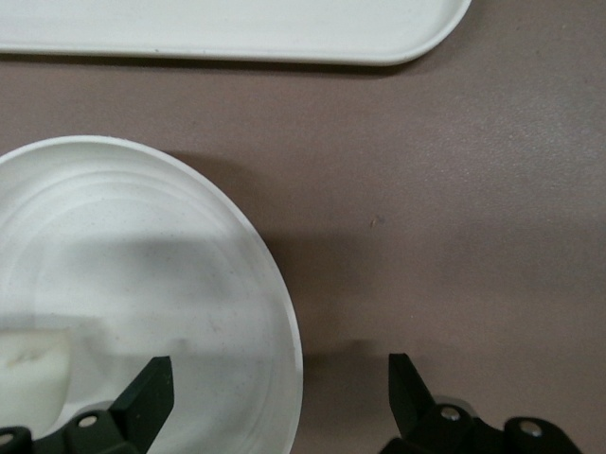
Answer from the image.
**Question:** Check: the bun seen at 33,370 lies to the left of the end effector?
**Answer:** Yes

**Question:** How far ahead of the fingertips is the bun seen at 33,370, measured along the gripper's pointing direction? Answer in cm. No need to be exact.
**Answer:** 2 centimetres or so.

